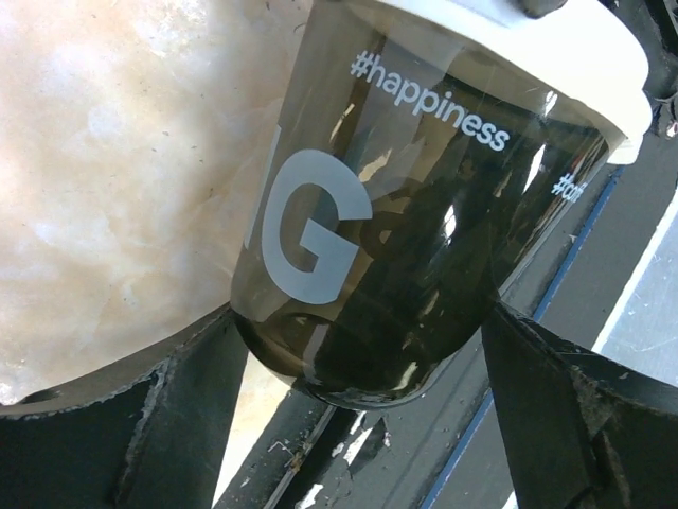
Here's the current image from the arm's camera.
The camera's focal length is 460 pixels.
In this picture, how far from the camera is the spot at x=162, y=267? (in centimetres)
Estimated at 14.2 cm.

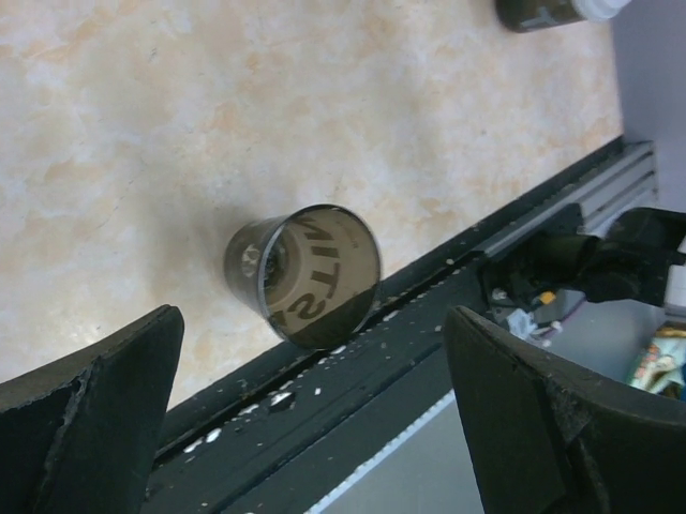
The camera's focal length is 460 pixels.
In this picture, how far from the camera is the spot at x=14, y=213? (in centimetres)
Estimated at 25.8 cm.

